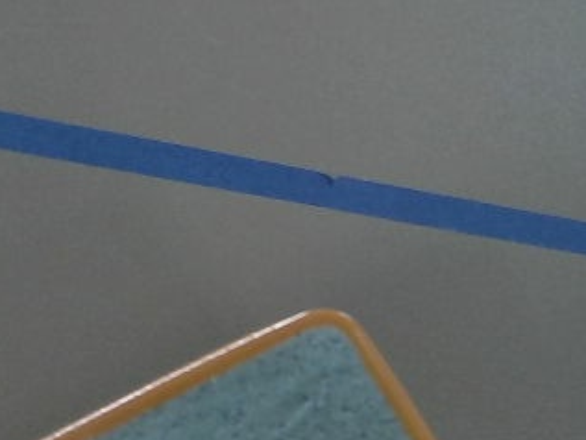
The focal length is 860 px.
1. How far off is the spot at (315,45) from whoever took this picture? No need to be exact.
About 25 cm
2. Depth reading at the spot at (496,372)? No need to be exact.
About 24 cm
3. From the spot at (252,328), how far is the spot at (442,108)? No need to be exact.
About 9 cm
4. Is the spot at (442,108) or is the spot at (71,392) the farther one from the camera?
The spot at (442,108)
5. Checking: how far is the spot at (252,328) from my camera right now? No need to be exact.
About 23 cm
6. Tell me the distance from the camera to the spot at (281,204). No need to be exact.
About 24 cm
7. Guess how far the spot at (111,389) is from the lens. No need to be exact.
About 22 cm
